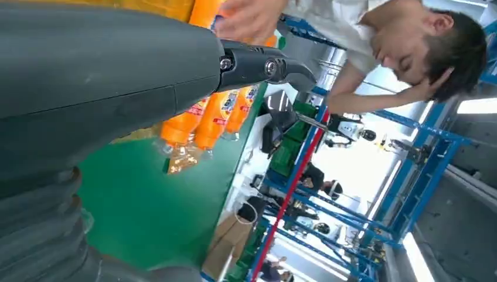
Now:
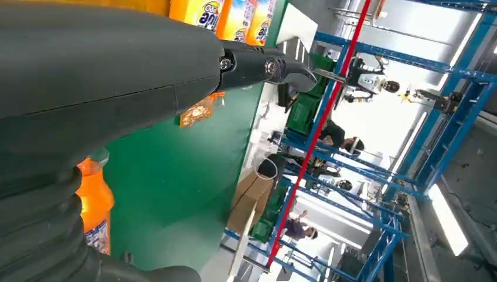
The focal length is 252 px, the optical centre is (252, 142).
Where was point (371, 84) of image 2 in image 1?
[350, 131]
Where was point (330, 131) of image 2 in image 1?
[310, 173]
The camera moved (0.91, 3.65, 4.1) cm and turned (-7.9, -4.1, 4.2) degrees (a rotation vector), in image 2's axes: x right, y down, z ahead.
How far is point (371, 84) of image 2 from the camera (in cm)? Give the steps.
Match in image 1: (350, 131)
Lens distortion: small
Without the rotation = (350, 131) rotated by (7.9, 4.1, -4.2) degrees = (371, 87)
Parallax in y = 87 - 84 = 3 px, too small to triangulate
Estimated depth ≈ 358.1 cm
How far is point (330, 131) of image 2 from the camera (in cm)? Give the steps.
Match in image 1: (310, 173)
Lens distortion: small
Without the rotation = (310, 173) rotated by (7.9, 4.1, -4.2) degrees = (330, 133)
Parallax in y = 133 - 131 = 2 px, too small to triangulate
Estimated depth ≈ 270.1 cm
